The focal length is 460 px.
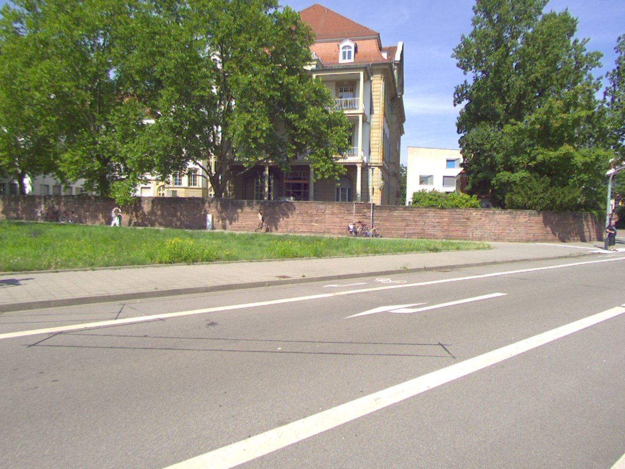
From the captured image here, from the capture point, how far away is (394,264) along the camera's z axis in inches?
585

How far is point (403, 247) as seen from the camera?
755 inches

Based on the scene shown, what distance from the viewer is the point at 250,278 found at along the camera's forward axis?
35.1ft

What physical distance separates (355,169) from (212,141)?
1684 centimetres

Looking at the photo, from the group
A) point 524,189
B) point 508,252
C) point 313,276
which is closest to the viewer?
point 313,276

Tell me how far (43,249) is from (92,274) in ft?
11.6

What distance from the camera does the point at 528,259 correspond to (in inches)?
779

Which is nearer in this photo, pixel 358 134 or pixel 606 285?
pixel 606 285

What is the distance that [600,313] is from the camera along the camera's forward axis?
26.6ft

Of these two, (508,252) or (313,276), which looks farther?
(508,252)

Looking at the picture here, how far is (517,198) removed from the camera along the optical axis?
3428 cm

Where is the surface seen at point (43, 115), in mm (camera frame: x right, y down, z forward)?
(-19673, -8351, 32389)

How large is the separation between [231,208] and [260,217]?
10.1 ft

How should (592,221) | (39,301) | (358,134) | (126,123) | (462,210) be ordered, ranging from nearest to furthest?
(39,301), (126,123), (462,210), (592,221), (358,134)

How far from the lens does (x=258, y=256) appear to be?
14261 mm

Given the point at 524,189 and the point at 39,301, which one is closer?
the point at 39,301

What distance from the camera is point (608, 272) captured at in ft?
50.3

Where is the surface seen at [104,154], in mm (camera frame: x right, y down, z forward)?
(-16001, -5893, 34382)

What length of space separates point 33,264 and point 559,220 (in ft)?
117

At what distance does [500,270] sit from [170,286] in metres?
11.1

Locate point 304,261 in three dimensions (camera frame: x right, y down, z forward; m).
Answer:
(-0.26, 0.82, 14.61)

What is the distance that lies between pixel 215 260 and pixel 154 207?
24.5 m

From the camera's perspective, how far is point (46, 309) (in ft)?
23.9
